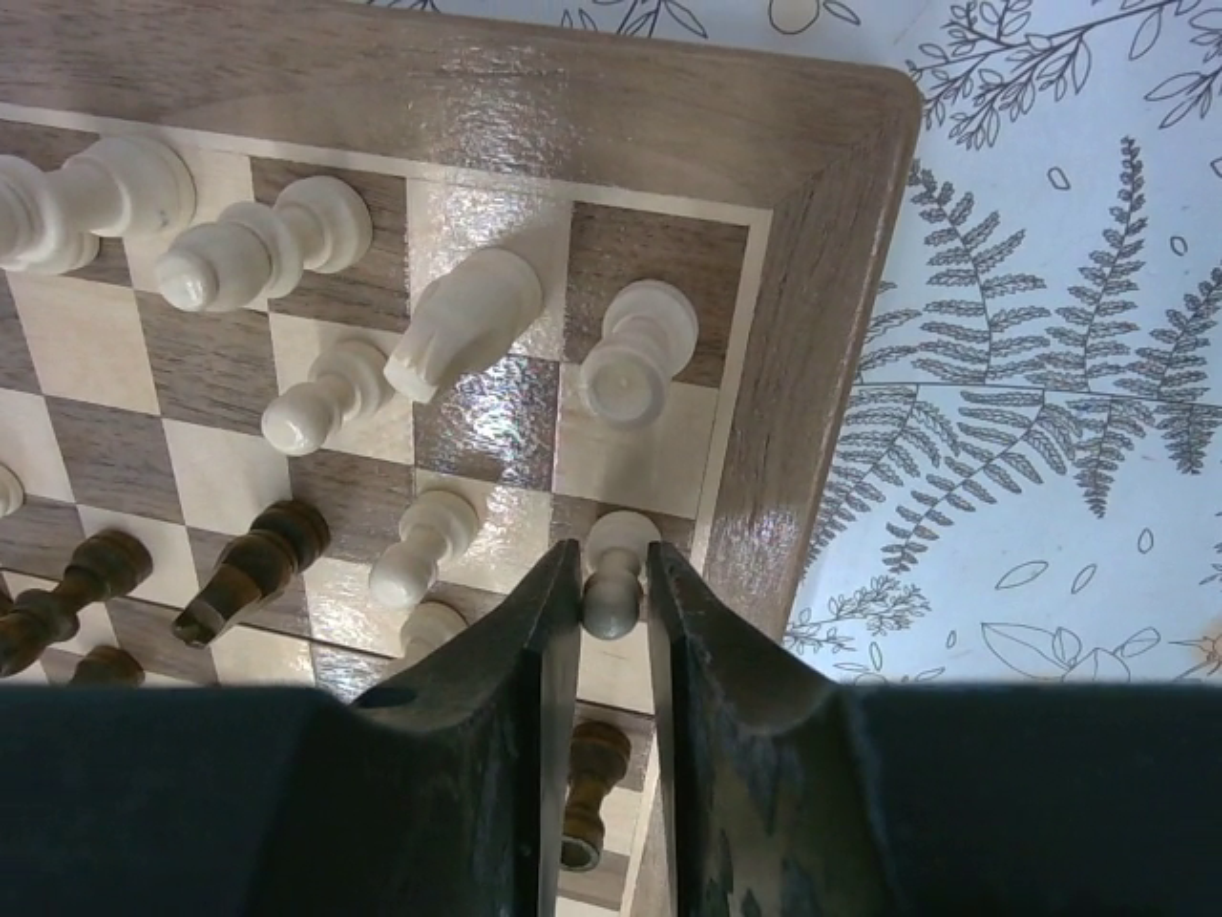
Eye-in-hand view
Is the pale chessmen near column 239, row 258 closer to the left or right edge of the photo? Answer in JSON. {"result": "left"}
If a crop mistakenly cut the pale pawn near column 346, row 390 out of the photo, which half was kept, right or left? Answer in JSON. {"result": "right"}
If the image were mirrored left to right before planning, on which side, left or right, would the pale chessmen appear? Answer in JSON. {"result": "right"}
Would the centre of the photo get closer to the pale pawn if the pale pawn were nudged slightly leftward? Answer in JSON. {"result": "no"}
